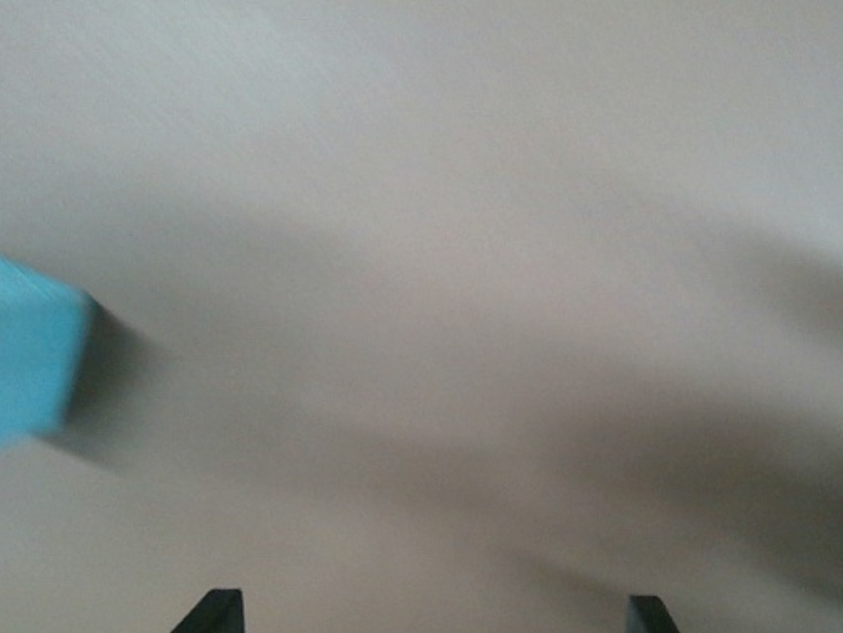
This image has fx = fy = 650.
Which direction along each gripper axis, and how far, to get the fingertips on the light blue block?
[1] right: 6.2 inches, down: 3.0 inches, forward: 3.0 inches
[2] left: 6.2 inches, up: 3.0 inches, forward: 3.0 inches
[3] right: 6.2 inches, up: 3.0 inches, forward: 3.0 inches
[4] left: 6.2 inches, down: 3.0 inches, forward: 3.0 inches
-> [2]
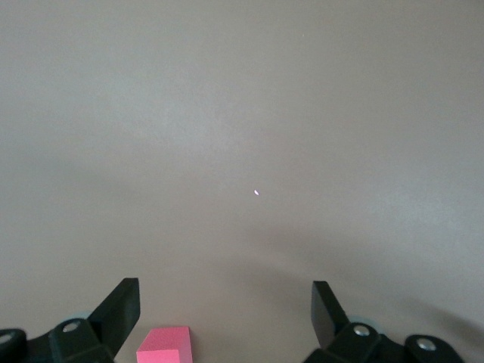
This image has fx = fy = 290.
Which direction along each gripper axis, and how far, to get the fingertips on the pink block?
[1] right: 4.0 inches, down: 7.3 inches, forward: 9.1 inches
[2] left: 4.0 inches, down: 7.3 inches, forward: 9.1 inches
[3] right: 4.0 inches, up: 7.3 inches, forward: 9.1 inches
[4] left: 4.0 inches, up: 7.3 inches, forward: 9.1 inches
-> [2]
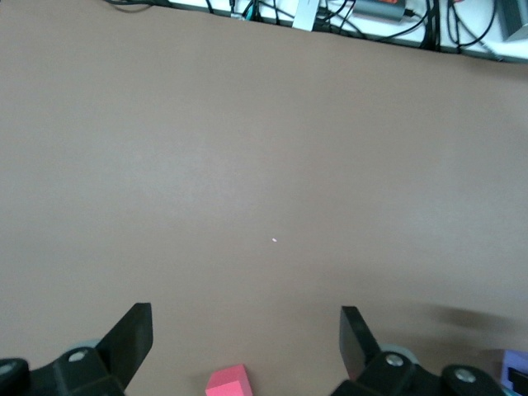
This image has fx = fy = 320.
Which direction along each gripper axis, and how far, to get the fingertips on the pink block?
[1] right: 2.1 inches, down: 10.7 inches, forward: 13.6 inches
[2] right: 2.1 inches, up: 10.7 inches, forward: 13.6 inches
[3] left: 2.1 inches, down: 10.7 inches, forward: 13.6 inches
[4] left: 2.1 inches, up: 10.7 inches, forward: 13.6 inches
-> [3]
